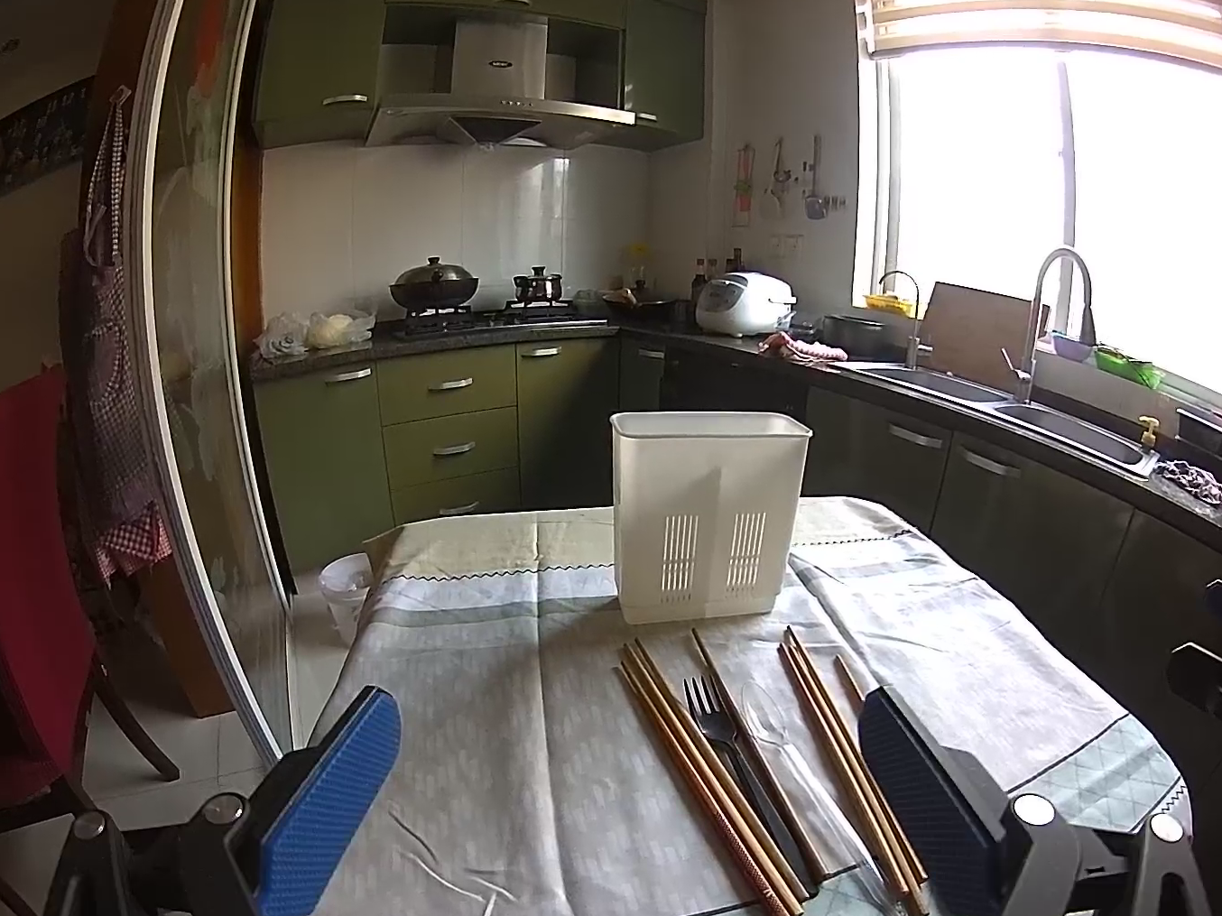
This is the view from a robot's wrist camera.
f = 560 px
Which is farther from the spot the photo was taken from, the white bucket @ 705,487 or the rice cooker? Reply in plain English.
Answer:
That would be the rice cooker.
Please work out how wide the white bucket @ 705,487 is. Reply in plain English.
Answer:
0.138 metres wide.
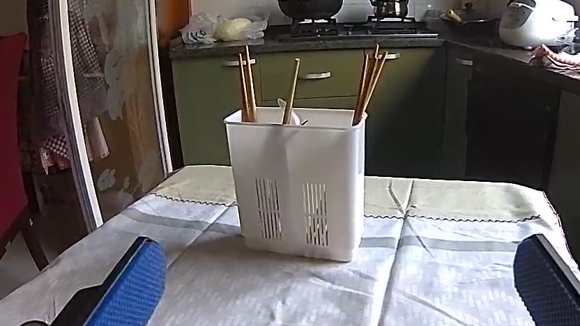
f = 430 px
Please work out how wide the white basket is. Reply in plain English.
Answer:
0.141 metres wide.
